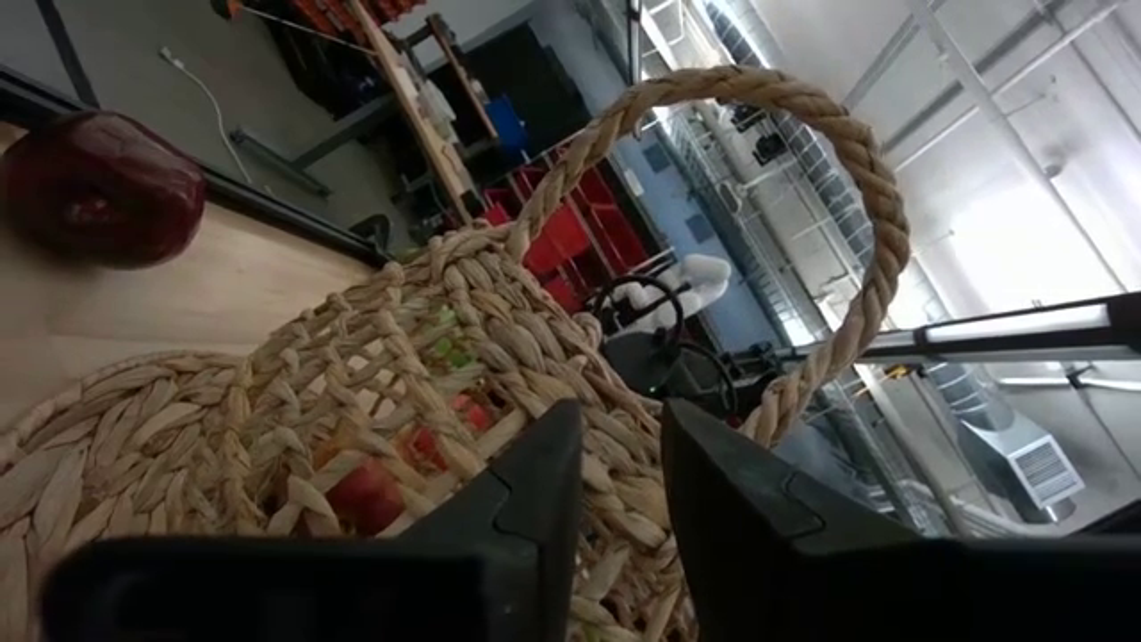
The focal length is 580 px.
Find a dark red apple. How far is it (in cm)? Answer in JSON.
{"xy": [100, 186], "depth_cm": 26.4}
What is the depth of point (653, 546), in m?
0.161
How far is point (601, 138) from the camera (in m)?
0.200
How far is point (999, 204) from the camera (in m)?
2.548
